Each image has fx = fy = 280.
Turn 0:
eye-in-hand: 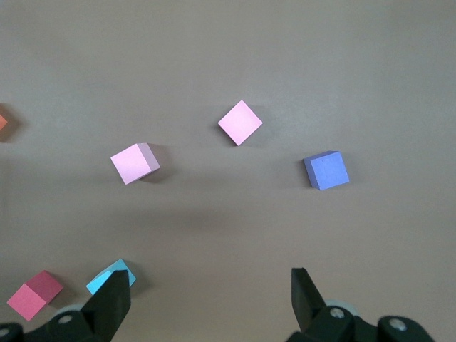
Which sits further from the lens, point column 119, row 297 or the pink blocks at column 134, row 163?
the pink blocks at column 134, row 163
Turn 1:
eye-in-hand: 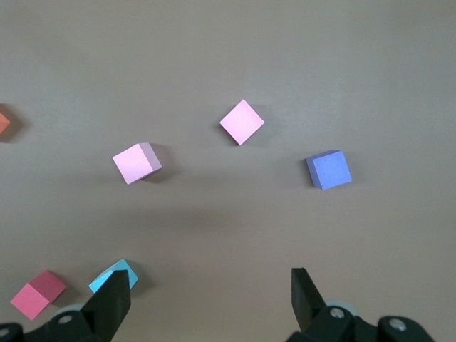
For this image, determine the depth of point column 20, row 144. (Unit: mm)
about 591 millimeters
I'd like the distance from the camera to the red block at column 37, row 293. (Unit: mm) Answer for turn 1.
about 562 millimeters
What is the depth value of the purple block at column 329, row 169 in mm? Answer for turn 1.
about 512 millimeters
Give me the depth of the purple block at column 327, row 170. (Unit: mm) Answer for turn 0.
about 515 millimeters
